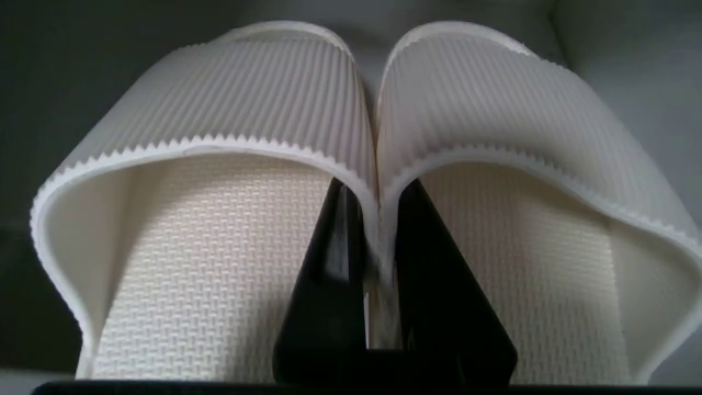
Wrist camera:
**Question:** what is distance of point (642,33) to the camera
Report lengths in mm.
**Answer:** 164 mm

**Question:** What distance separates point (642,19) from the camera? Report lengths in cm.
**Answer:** 16.4 cm

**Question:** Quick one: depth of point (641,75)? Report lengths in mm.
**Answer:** 163 mm

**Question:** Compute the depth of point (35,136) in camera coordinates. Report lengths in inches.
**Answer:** 7.4 in

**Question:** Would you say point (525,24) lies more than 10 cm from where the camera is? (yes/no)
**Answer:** yes

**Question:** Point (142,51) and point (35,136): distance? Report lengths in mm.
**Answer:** 77 mm

